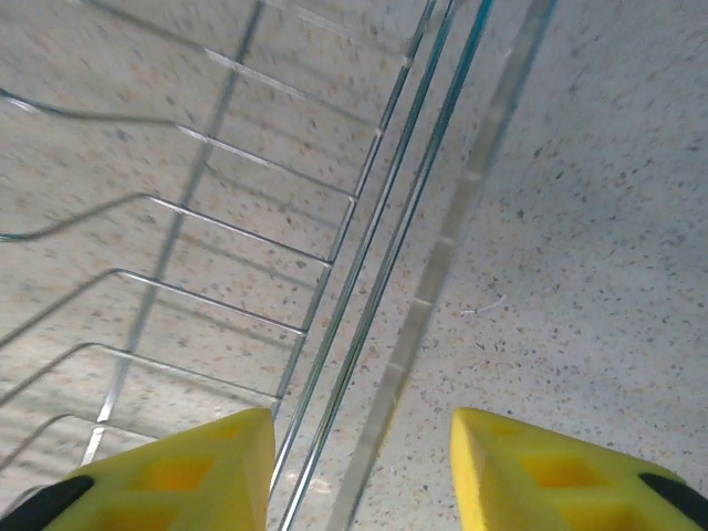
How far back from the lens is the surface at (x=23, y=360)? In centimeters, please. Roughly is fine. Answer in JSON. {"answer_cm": 19}
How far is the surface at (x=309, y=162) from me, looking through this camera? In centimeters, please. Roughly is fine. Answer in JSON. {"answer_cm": 20}
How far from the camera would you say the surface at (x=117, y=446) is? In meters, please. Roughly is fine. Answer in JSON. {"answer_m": 0.20}
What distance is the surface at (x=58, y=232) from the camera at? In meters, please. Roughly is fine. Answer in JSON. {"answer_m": 0.19}
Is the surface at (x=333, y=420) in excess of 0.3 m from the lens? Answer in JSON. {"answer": false}
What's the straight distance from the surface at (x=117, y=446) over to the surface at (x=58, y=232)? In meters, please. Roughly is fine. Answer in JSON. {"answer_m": 0.10}
